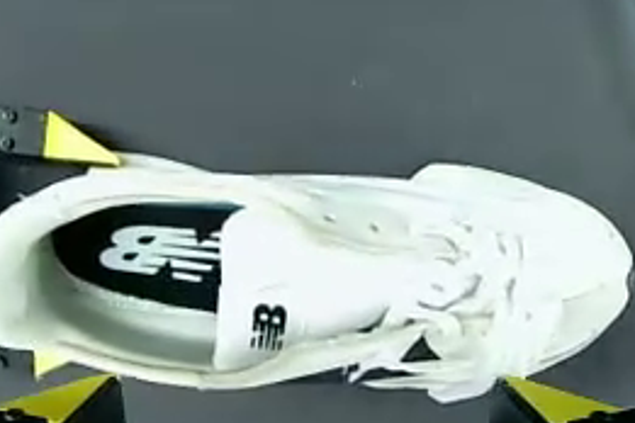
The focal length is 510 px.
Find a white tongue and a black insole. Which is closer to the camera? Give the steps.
White tongue: pixel (290, 285), depth ≈ 15.5 cm
Black insole: pixel (152, 254), depth ≈ 20.2 cm
Depths: 15.5 < 20.2
Closer to the camera: white tongue
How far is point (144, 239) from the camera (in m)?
0.199
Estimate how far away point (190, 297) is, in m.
0.211
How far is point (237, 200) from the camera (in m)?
0.159
